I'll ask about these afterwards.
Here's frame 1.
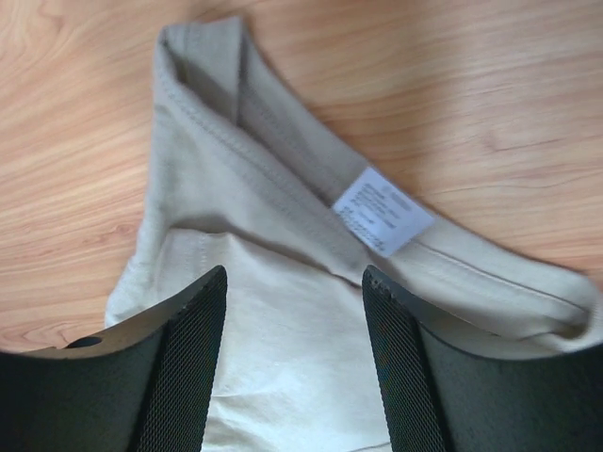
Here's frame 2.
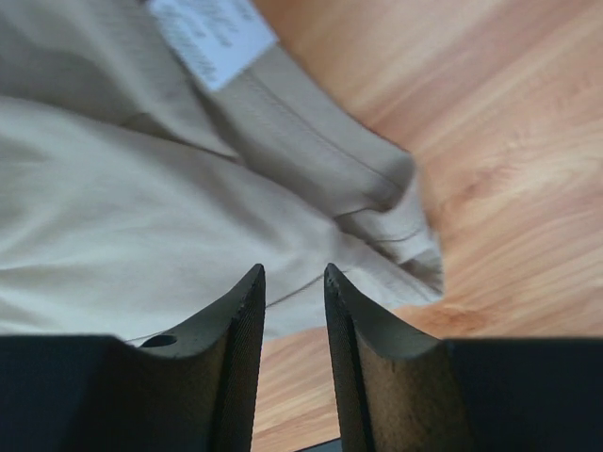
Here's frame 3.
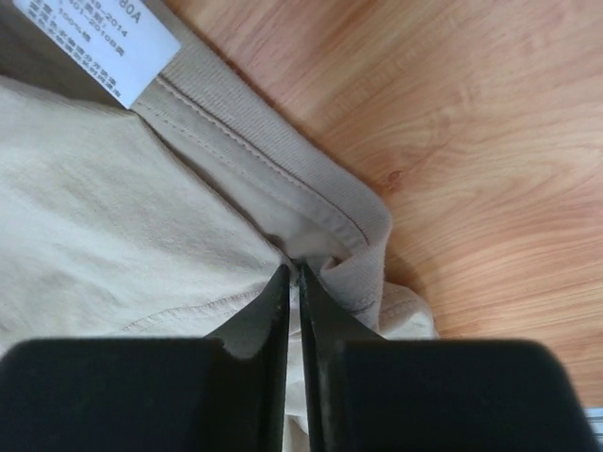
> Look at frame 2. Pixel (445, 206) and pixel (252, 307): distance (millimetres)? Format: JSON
{"result_mm": 109}
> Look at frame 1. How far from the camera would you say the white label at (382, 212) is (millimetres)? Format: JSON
{"result_mm": 141}
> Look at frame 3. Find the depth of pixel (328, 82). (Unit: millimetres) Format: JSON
{"result_mm": 89}
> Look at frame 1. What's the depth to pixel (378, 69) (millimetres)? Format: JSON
{"result_mm": 123}
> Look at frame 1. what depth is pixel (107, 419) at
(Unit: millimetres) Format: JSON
{"result_mm": 60}
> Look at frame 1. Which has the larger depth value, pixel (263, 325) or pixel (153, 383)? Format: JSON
{"result": "pixel (263, 325)"}
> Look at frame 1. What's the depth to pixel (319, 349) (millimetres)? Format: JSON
{"result_mm": 195}
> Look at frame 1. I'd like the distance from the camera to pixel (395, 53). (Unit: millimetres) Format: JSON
{"result_mm": 119}
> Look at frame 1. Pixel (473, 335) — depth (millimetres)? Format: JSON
{"result_mm": 78}
